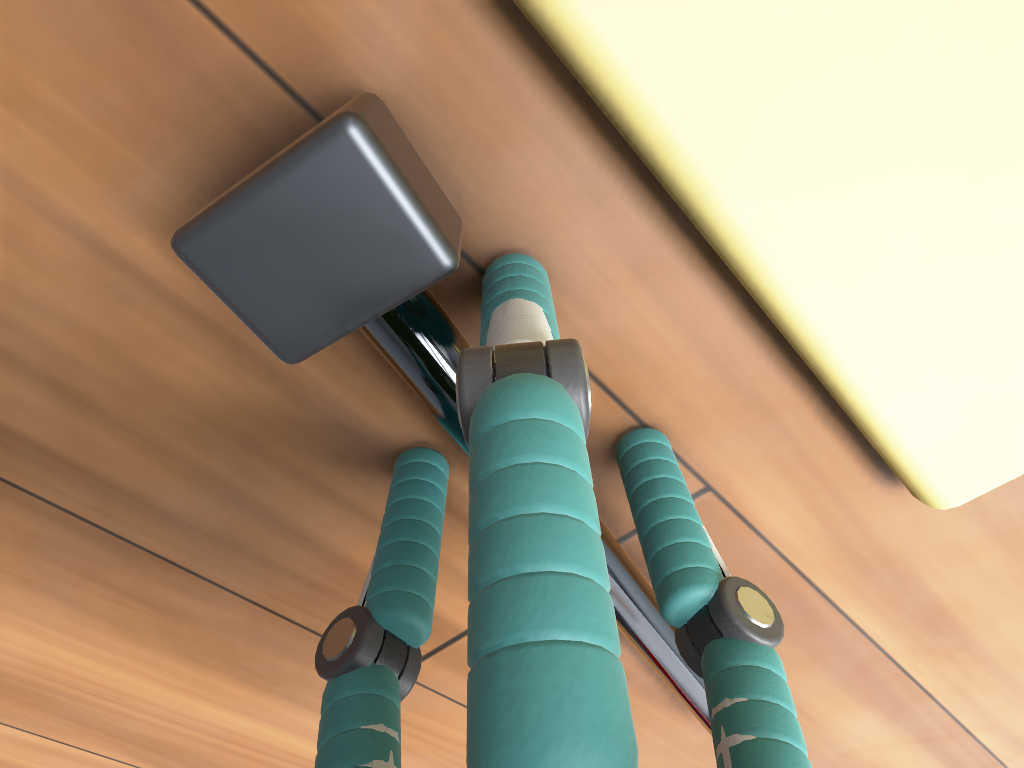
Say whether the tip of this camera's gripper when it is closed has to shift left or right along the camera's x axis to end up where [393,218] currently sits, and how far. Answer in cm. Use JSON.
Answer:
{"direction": "left", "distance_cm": 2.3}

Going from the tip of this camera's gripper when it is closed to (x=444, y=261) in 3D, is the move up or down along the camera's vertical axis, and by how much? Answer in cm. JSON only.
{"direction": "up", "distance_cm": 3.2}

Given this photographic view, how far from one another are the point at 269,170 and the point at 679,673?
0.179 m

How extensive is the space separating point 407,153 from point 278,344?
0.041 metres

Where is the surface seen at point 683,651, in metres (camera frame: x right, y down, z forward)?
(0.032, 0.051, 0.111)

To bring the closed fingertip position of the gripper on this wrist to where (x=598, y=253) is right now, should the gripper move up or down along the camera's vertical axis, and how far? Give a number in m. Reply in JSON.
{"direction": "up", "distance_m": 0.038}

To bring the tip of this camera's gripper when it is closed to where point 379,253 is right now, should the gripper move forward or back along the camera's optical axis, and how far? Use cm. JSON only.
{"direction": "back", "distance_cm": 3.6}

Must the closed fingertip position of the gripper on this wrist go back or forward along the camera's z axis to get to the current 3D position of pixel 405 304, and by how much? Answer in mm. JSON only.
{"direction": "back", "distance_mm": 23}

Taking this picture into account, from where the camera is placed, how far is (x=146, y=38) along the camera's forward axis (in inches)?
3.83

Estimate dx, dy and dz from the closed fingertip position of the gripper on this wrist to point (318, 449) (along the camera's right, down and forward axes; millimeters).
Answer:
(-53, 5, 16)

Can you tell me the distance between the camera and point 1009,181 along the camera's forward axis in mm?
100

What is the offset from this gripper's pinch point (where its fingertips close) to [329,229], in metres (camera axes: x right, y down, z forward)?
(-0.033, -0.036, -0.038)

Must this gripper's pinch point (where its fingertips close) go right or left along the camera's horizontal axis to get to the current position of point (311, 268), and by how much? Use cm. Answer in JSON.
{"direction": "left", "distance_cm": 3.7}

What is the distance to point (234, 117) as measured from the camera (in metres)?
0.104

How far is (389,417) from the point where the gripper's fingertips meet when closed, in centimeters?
3.6

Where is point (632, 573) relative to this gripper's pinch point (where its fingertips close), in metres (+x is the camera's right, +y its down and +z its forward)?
(0.029, 0.041, 0.030)

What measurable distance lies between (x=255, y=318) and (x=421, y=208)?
36 millimetres

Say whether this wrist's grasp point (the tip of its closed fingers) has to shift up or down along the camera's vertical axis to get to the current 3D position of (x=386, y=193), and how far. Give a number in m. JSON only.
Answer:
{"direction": "up", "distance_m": 0.041}

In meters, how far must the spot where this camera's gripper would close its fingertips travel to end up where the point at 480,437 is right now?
0.067

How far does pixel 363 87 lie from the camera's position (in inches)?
4.02
